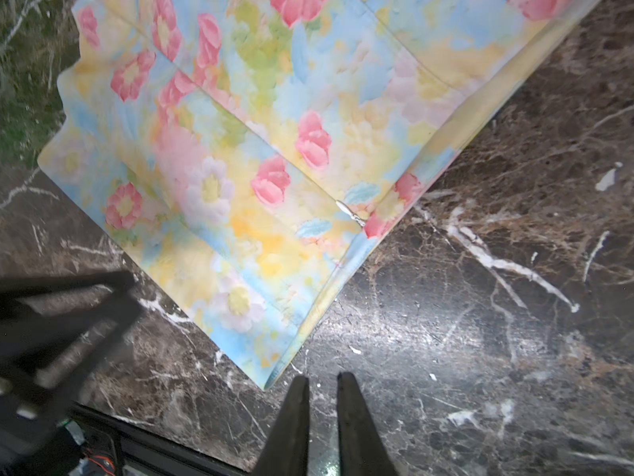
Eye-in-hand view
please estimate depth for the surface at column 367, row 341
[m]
0.205 meters
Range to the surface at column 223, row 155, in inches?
8.4 inches
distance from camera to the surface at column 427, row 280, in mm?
180 millimeters
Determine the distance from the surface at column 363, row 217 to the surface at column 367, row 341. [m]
0.091 meters
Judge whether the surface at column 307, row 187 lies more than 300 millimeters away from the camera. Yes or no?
No
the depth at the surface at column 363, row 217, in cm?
18.7 centimeters
